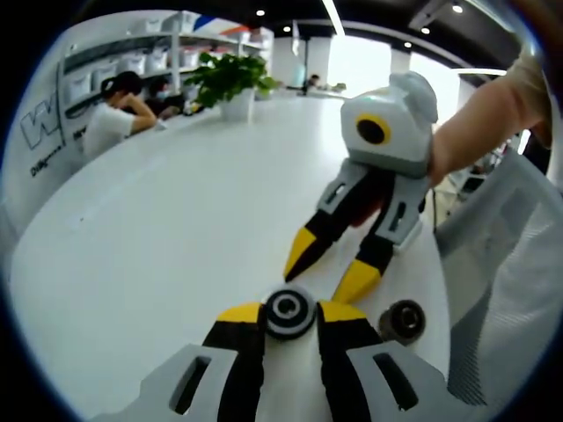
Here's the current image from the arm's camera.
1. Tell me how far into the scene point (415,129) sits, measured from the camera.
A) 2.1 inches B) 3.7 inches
B) 3.7 inches
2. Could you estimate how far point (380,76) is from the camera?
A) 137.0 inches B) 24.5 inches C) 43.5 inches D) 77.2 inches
A) 137.0 inches
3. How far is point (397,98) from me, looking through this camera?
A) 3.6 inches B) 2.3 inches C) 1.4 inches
A) 3.6 inches
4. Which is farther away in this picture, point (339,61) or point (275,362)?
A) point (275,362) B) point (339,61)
B) point (339,61)
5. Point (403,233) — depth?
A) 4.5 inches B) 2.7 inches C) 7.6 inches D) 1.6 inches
A) 4.5 inches
